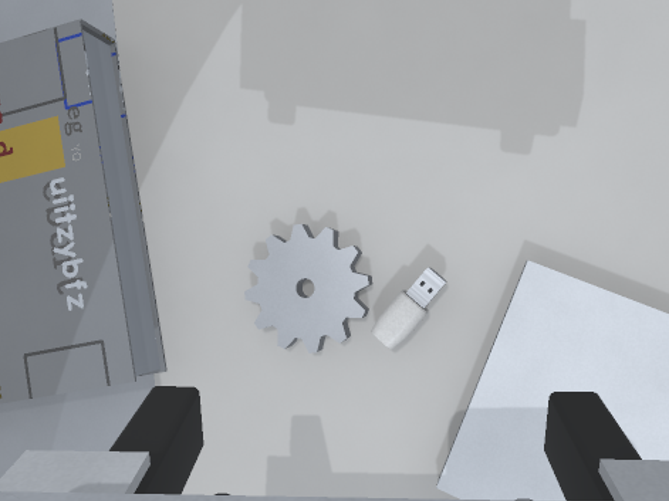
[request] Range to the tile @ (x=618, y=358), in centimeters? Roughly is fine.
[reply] Roughly 19 cm
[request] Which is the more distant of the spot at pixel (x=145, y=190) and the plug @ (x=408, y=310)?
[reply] The spot at pixel (x=145, y=190)
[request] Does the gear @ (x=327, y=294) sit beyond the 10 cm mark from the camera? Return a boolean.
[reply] True
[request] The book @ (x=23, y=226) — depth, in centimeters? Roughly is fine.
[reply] Roughly 23 cm
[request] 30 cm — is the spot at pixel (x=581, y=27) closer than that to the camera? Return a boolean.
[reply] True
